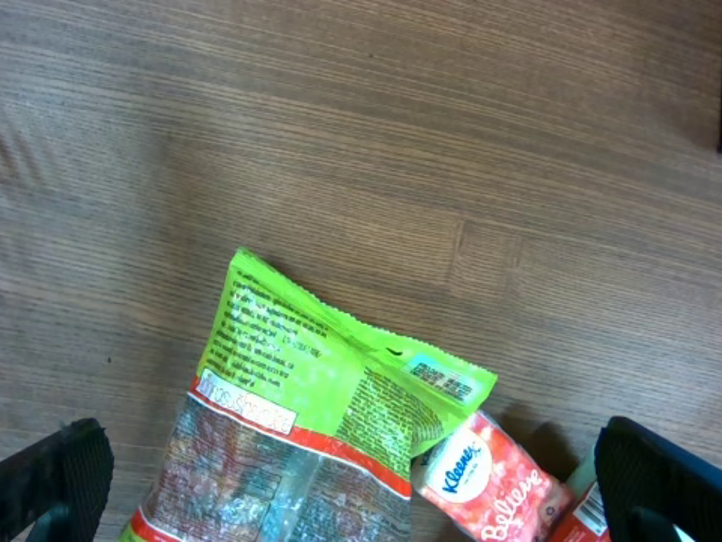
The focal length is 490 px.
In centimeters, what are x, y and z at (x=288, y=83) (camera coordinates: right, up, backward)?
(-3.9, 10.1, -26.3)

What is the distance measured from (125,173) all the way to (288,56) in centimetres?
10.6

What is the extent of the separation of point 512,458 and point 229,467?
14.0 centimetres

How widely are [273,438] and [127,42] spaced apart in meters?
0.21

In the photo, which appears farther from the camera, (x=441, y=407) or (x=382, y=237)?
(x=382, y=237)

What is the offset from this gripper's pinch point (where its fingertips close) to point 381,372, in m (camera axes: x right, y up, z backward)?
(0.011, -0.013, -0.130)

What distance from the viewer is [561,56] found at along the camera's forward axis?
29.0 centimetres

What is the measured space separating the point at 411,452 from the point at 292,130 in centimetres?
17.4

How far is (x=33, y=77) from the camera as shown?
24.2cm

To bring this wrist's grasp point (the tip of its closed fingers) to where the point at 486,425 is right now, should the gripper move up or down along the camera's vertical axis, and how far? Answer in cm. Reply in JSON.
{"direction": "down", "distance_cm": 4.5}

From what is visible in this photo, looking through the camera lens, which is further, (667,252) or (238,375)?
(667,252)

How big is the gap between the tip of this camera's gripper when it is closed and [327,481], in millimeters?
149

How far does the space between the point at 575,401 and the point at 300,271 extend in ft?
0.58

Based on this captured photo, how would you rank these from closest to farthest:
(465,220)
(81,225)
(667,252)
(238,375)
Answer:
(238,375) < (81,225) < (465,220) < (667,252)

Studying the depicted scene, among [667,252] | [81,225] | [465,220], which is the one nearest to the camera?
[81,225]

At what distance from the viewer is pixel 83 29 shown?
0.808 ft

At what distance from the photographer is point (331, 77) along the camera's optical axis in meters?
0.27

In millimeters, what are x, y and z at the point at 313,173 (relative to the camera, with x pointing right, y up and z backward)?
(-26, 52, -264)

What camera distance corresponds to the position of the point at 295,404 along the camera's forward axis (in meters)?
0.22

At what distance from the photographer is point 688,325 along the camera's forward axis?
0.30 meters

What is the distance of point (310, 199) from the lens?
0.26 metres

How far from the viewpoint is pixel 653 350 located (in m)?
0.30

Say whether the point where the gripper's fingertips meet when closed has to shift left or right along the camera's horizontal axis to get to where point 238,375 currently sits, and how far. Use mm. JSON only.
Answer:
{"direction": "left", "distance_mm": 54}

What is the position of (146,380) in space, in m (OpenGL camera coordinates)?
(-0.109, -0.056, -0.247)

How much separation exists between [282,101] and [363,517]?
21.5cm

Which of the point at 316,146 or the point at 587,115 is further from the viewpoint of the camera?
the point at 587,115

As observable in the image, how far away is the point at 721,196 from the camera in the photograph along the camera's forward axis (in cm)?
30.6
